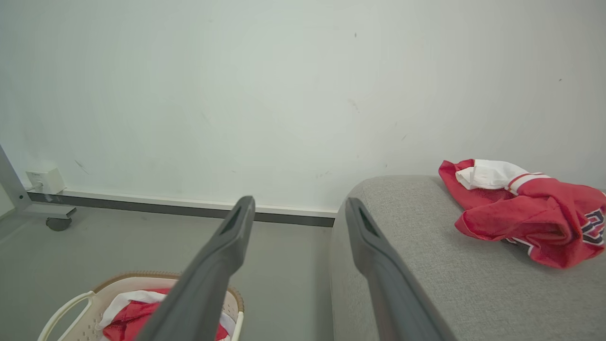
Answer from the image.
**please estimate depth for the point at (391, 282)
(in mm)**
It's about 68 mm away.

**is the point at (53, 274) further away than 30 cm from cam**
Yes

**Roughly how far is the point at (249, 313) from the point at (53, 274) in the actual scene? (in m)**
Close to 0.563 m.

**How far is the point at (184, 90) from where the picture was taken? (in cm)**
63.0 cm from the camera.

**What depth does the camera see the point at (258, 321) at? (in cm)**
Depth: 53.9 cm.

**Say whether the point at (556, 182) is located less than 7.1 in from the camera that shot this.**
No

